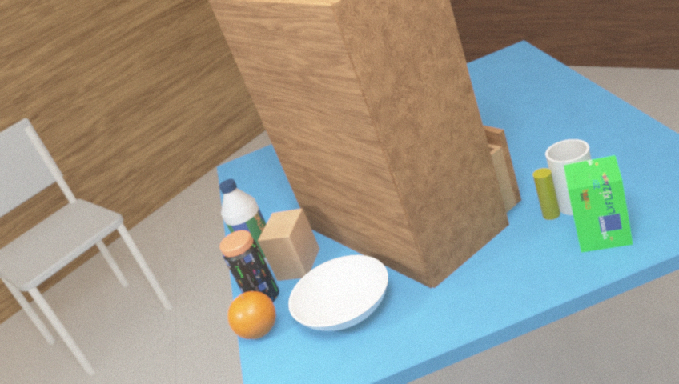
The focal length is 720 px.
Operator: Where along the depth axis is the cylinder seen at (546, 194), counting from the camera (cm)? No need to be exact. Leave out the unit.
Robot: 115
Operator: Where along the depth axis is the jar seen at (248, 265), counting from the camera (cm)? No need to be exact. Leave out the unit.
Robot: 119
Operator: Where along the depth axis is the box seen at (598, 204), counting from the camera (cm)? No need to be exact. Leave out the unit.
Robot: 104
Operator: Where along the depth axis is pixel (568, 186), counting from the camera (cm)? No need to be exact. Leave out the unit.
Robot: 104
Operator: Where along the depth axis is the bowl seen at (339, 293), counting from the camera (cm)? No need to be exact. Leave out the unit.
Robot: 120
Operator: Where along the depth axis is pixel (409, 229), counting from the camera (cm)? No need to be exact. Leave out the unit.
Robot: 108
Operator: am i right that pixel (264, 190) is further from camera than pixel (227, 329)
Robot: no
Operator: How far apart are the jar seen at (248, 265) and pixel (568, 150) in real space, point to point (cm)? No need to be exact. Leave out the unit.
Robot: 56
